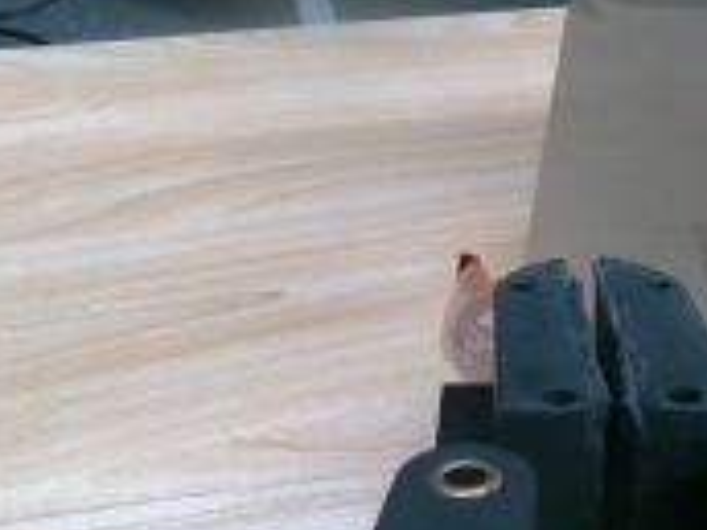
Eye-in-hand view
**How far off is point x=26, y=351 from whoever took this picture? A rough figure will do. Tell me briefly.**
Depth: 287 millimeters.

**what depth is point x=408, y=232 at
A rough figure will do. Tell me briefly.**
332 millimeters, roughly.

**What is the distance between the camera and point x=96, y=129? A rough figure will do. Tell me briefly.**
Roughly 372 millimeters from the viewpoint.

